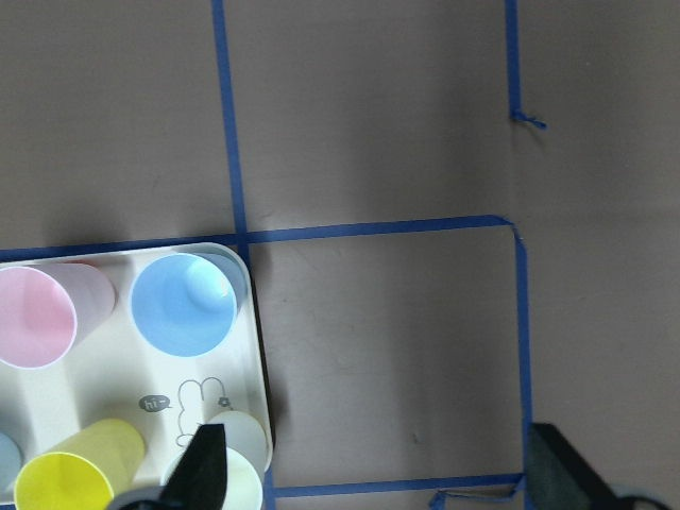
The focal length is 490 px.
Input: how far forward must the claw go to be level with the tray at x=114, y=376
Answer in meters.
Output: 0.265 meters forward.
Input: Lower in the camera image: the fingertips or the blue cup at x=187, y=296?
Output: The fingertips are lower in the camera image.
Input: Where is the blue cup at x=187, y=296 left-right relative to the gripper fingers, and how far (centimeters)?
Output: 13.9 centimeters left, more or less.
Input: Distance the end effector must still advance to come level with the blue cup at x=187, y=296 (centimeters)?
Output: Roughly 24.0 centimeters ahead of the tips.
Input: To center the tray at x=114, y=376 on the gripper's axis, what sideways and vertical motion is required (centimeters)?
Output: You'd move 21.3 centimeters left and 7.6 centimeters down.
